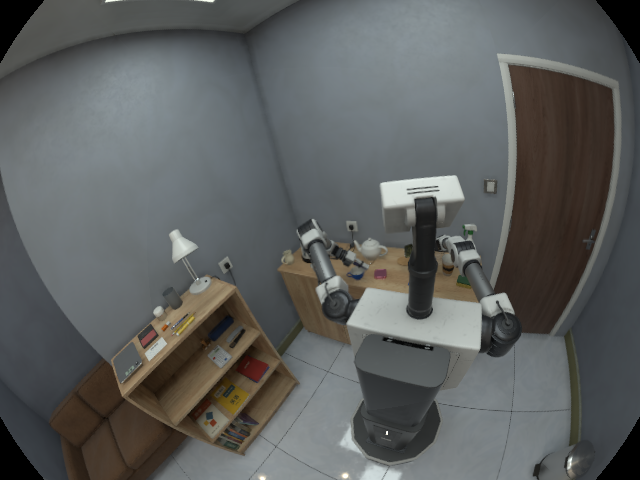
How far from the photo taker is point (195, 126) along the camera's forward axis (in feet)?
3.387

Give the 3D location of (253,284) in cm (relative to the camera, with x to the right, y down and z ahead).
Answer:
(-48.9, 32.7, 154.8)

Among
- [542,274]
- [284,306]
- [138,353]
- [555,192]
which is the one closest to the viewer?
[138,353]

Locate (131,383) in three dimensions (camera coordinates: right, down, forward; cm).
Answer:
(-78.9, 60.1, 53.6)

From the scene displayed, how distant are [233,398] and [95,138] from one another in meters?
1.671

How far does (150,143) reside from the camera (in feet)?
2.714

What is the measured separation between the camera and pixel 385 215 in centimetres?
37.8

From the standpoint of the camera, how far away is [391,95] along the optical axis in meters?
1.008

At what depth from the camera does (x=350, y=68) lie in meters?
1.017

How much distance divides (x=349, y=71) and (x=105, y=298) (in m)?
1.805

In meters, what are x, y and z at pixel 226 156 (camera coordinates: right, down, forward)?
(-0.600, -0.535, 1.256)

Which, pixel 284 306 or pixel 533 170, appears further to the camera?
pixel 284 306

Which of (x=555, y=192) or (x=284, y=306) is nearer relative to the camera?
(x=555, y=192)

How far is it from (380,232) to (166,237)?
1378 millimetres

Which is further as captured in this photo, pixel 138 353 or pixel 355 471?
pixel 355 471

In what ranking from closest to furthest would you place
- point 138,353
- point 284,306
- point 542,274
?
point 138,353, point 542,274, point 284,306

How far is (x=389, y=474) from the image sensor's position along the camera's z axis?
2.488 ft

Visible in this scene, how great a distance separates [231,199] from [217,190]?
12.2 cm

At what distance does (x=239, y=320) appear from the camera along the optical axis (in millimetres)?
1283

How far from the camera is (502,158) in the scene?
85.3 cm

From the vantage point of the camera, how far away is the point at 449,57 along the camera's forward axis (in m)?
0.718

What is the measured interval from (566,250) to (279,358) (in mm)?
2120

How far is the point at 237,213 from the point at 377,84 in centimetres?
118.8
